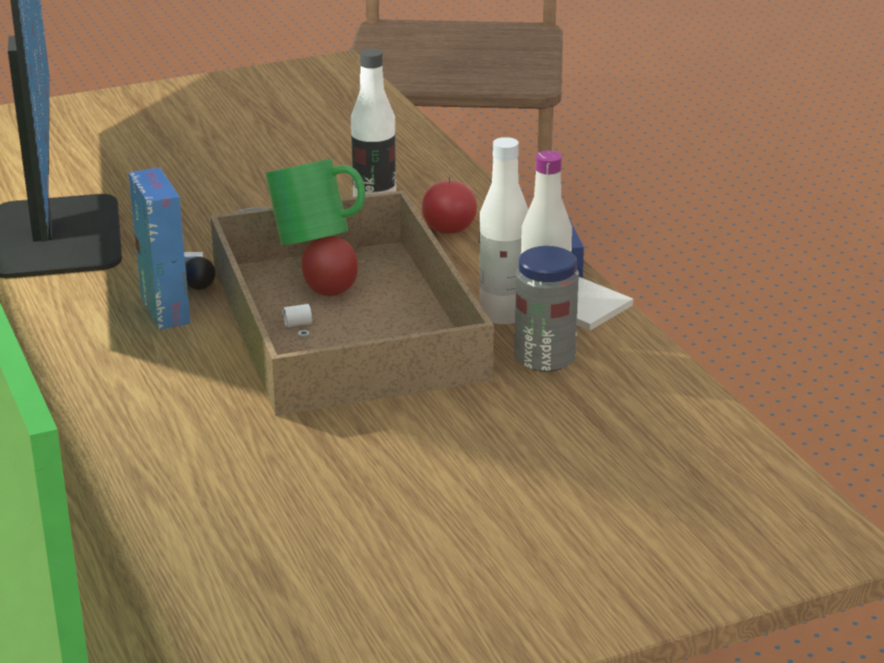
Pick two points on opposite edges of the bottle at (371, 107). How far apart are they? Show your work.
Real size: about 20.0 cm
Endpoints: (370, 48), (374, 193)
Size in pixels = sqrt((374 - 370)^2 + (193 - 48)^2) = 145 px
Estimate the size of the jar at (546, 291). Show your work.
Real size: about 14.7 cm
Endpoints: (545, 371), (547, 246)
Size in pixels = sqrt((547 - 545)^2 + (371 - 246)^2) = 125 px
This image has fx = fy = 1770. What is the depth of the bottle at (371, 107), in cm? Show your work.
Depth = focal length * real size / size in pixels = 1770 * 20.0 / 145 = 244.1 cm
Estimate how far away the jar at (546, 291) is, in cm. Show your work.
Depth = focal length * real size / size in pixels = 1770 * 14.7 / 125 = 208.2 cm
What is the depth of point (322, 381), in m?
2.008
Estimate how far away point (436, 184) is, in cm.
239.2
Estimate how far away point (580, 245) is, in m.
2.270
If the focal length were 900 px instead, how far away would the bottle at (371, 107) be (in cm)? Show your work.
Depth = focal length * real size / size in pixels = 900 * 20.0 / 145 = 124.1 cm
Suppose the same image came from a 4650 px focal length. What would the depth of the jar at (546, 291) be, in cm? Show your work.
Depth = focal length * real size / size in pixels = 4650 * 14.7 / 125 = 546.8 cm
